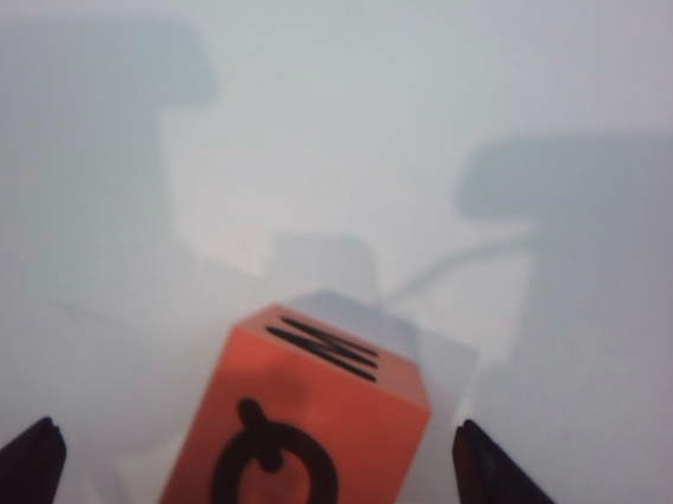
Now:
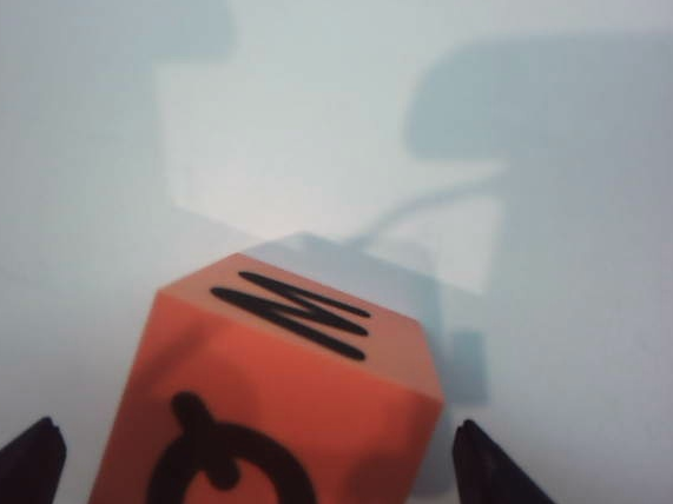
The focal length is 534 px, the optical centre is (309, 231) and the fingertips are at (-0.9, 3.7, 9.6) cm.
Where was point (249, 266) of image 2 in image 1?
[287, 314]
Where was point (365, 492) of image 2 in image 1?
[374, 477]
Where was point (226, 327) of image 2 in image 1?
[280, 353]
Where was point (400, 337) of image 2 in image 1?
[400, 370]
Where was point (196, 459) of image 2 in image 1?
[251, 449]
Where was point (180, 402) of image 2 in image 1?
[243, 405]
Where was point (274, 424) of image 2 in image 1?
[309, 424]
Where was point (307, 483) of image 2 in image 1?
[332, 469]
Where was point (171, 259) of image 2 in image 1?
[222, 308]
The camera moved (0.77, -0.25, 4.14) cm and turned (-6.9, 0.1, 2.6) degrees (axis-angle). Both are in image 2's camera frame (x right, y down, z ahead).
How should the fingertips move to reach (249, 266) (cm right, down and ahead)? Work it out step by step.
Same point in image 1: (287, 314)
Lens distortion: small
With the camera's turn undone = (287, 314) rotated by (6.9, -0.1, -2.6) degrees = (289, 250)
Parallax in x = 289 - 249 = 40 px
Pixels from centre = 289 - 309 = -20 px
Depth = (focal length × move right - pixels from centre × move ahead) / parallax = (534 × 0.77 - (-20) × 4.14) / 40 = (411.18 - (-82.8)) / 40 = 493.98 / 40 = 12.3 cm
Right of the camera = (x - centre x) × depth / focal length = (249 - 309) × 12.3 / 534 = -1.4 cm
Down from the camera = (y - centre y) × depth / focal length = (266 - 231) × 12.3 / 534 = 0.8 cm
From the fingertips = (right, down, depth) - fingertips = (-1.4, 0.8, 12.3) - (-0.9, 3.7, 9.6) = (-0.5, -2.9, 2.7) cm
Would the fingertips close on that exact spot? no
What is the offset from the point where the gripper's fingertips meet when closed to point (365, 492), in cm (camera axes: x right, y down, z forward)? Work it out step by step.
Same point in image 1: (374, 477)
Lens distortion: small
With the camera's turn undone = (374, 477) rotated by (6.9, -0.1, -2.6) degrees = (379, 400)
Parallax in y = 400 - 492 = -92 px
Pixels from centre = 400 - 231 = 169 px
Depth = (focal length × move down - pixels from centre × move ahead) / parallax = (534 × (-0.25) - 169 × 4.14) / (-92) = (-133.5 - 699.66) / (-92) = -833.16 / (-92) = 9.1 cm
Right of the camera = (x - centre x) × depth / focal length = (365 - 309) × 9.1 / 534 = 1.0 cm
Down from the camera = (y - centre y) × depth / focal length = (492 - 231) × 9.1 / 534 = 4.4 cm
From the fingertips = (right, down, depth) - fingertips = (1.0, 4.4, 9.1) - (-0.9, 3.7, 9.6) = (1.9, 0.7, -0.5) cm
Would the fingertips close on that exact spot? yes
